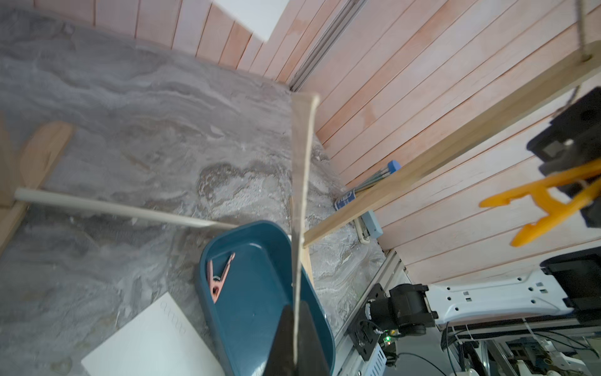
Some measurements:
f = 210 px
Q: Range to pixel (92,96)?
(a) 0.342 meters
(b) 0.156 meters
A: a
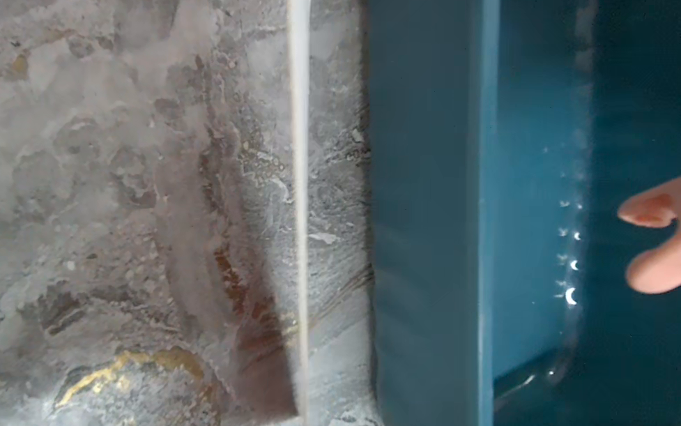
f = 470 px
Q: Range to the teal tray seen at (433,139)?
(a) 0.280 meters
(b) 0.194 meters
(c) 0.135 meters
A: c
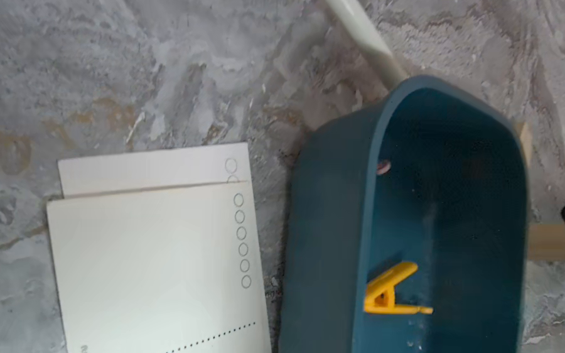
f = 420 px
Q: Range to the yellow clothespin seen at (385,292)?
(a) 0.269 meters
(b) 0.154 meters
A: a
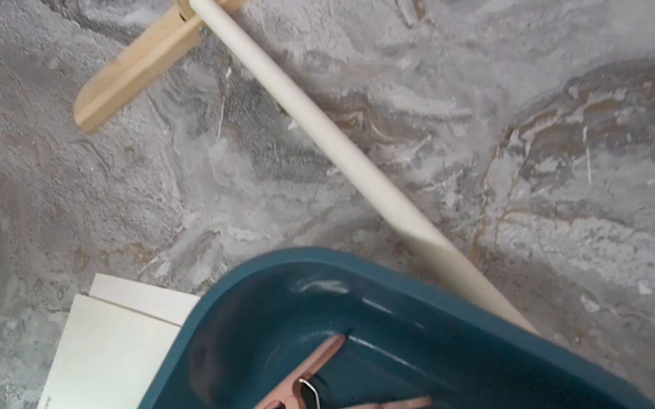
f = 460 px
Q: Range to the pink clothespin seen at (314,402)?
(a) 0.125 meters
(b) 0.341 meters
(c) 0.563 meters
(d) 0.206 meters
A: d
